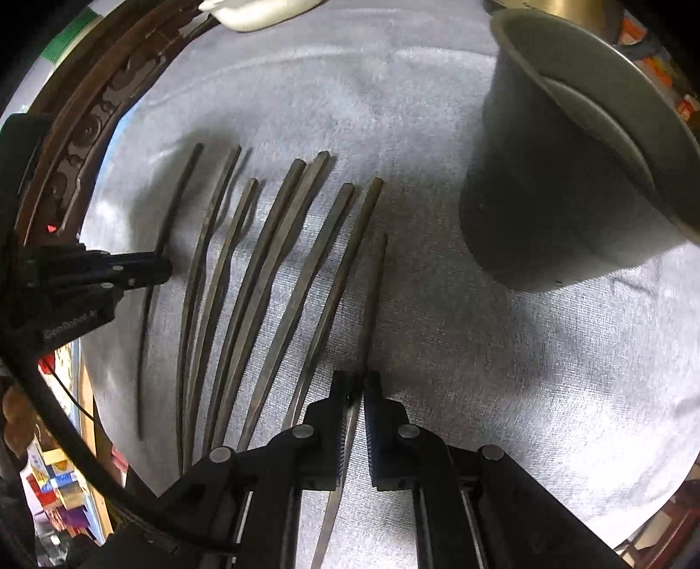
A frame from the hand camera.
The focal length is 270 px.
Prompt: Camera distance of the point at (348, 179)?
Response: The camera is 14.4cm from the point at (348, 179).

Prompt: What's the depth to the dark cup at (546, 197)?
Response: Somewhere near 5.0cm.

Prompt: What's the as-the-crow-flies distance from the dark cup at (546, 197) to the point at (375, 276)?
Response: Estimated: 9.0cm.

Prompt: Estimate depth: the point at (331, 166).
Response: 14.7cm.

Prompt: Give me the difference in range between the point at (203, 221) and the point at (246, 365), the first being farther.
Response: That's about 2.6cm.

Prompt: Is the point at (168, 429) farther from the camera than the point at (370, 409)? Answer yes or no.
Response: yes

